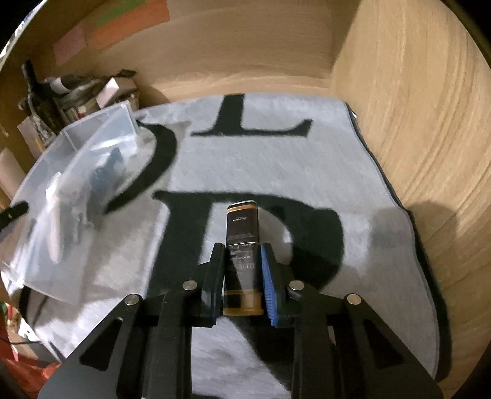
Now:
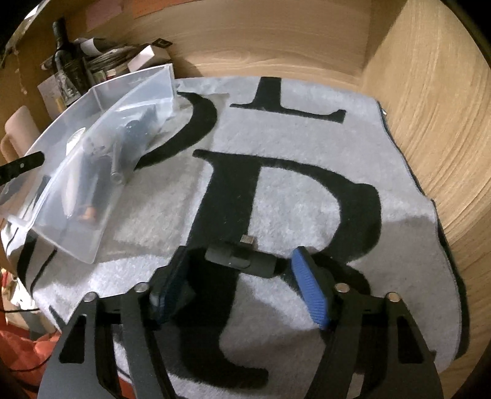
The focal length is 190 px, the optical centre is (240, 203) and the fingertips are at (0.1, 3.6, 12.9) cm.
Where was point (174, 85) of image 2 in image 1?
[136, 120]
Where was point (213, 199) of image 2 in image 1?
[168, 243]
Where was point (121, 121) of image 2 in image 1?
[90, 165]
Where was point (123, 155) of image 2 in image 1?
[93, 201]
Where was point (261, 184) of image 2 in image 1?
[212, 223]
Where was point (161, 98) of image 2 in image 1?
[125, 136]
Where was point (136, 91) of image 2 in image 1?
[100, 132]
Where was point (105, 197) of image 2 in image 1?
[81, 243]
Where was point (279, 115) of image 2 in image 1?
[237, 139]
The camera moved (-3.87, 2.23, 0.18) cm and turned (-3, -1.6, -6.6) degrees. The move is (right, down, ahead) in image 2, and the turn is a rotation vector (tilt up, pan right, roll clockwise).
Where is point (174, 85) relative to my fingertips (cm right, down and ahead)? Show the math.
Match in image 1: (136, 120)
Lens distortion: too large to triangulate
Depth ≈ 23.0 cm
Right of the camera ≈ -9.8 cm
Down from the camera ≈ -17.6 cm
From the fingertips = (right, down, depth) - fingertips = (-9.8, -17.6, 23.0) - (0.1, 3.6, 12.9) = (-9.9, -21.2, 10.1) cm
Between the fingers? no
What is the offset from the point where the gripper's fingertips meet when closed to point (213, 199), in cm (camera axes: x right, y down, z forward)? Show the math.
Match in image 1: (168, 243)
Lens distortion: too large to triangulate
Depth ≈ 15.2 cm
Right of the camera = (x - centre x) · depth / focal length = (213 - 240) · 15.2 / 190 = -2.2 cm
Down from the camera = (y - centre y) · depth / focal length = (199 - 203) · 15.2 / 190 = -0.3 cm
From the fingertips = (right, down, depth) - fingertips = (-2.2, -0.3, 15.2) - (0.1, 3.6, 12.9) = (-2.3, -3.9, 2.3) cm
Between the fingers? no
